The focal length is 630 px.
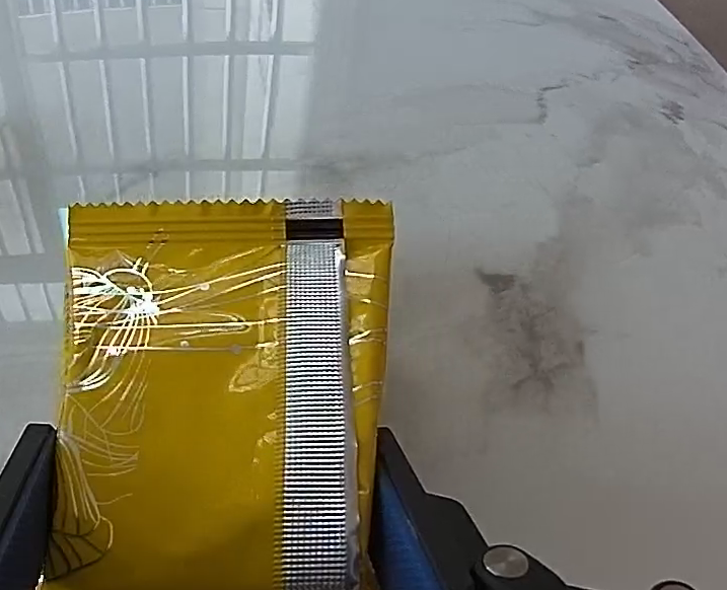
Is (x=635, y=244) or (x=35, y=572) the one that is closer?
(x=35, y=572)

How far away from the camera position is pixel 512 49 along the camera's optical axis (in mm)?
264

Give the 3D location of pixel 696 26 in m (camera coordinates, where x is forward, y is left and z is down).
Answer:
(1.237, -0.831, -0.603)

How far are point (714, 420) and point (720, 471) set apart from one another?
0.053 ft

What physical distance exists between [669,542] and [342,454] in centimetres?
9.3

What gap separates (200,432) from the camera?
103 mm

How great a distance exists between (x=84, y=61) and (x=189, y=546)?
0.184m

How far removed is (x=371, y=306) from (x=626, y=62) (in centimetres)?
24.7

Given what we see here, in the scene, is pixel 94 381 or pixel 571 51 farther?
pixel 571 51

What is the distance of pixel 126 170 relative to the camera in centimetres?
17.0

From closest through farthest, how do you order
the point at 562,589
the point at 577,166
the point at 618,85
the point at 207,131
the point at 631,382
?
the point at 562,589, the point at 631,382, the point at 207,131, the point at 577,166, the point at 618,85

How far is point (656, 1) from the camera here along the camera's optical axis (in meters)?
0.374

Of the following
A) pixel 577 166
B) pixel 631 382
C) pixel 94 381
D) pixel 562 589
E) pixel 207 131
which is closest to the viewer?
pixel 562 589

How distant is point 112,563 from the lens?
0.091 meters

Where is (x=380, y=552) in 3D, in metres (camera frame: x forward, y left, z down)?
(0.099, -0.005, 0.043)

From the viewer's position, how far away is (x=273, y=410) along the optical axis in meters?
0.107

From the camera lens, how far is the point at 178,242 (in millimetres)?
124

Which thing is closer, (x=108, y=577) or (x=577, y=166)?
(x=108, y=577)

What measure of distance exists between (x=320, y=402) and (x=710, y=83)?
31.9cm

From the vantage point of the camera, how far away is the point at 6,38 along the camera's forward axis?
0.207 metres

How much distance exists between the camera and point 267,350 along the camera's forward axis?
0.370ft

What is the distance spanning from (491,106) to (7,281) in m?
0.178

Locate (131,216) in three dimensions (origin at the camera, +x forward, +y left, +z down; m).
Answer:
(0.126, 0.049, -0.017)
